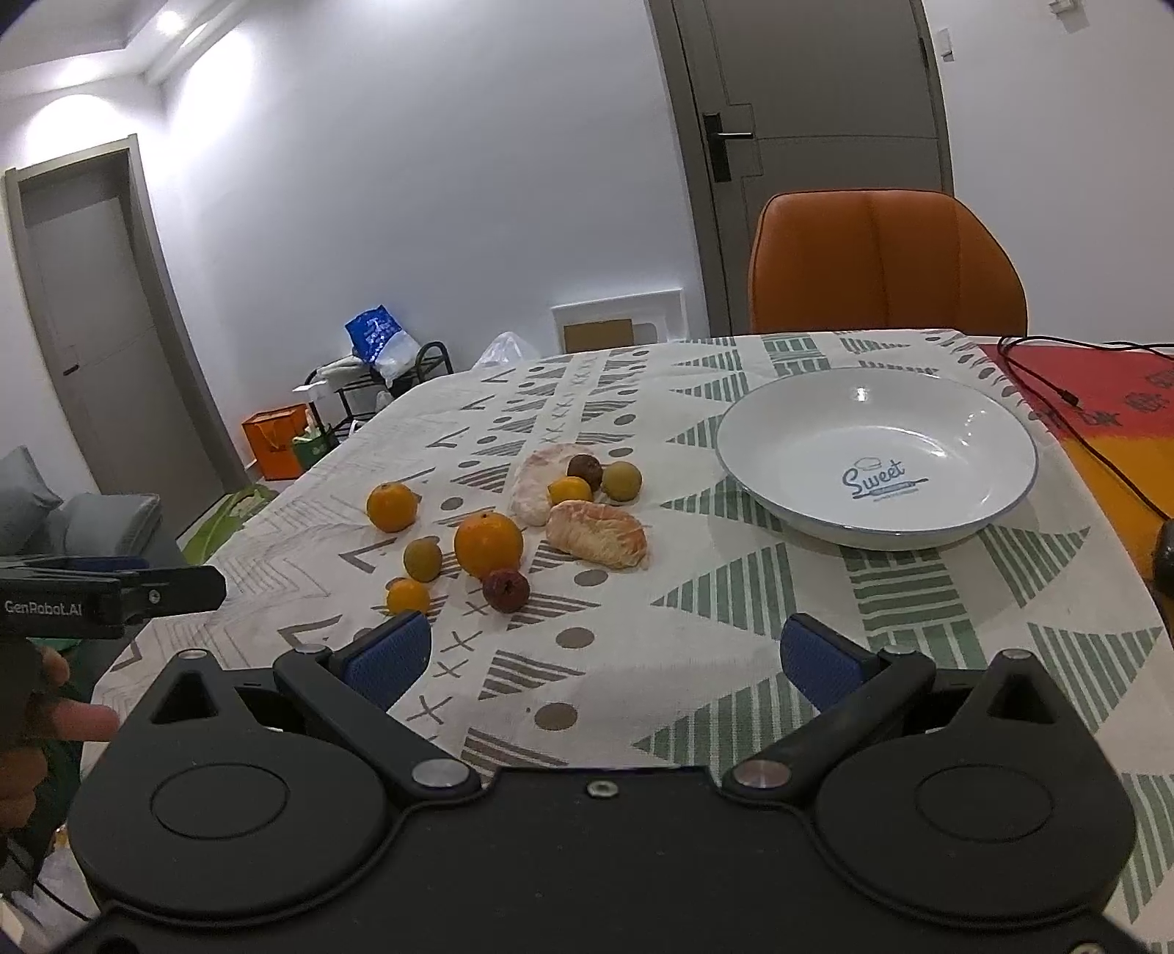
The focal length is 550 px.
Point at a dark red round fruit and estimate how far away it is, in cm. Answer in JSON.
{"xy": [507, 591], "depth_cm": 28.8}
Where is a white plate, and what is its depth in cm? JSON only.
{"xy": [874, 459], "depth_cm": 34.0}
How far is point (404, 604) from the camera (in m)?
0.292
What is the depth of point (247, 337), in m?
2.223
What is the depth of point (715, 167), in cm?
151.3
